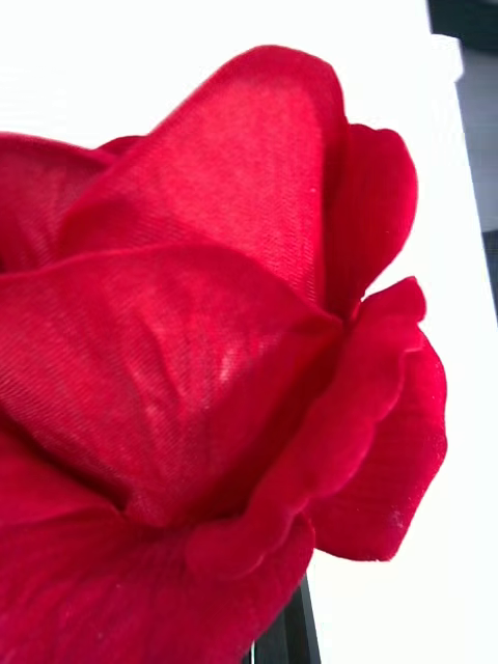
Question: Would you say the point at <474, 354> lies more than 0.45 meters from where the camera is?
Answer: nope

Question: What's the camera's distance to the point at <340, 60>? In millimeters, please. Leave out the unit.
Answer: 289

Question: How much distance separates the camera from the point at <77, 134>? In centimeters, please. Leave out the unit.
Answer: 22.7

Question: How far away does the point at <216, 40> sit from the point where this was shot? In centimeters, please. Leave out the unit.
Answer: 25.6

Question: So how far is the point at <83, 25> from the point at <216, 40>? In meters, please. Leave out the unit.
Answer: 0.079

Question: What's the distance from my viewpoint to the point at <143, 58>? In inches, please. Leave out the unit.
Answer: 9.4

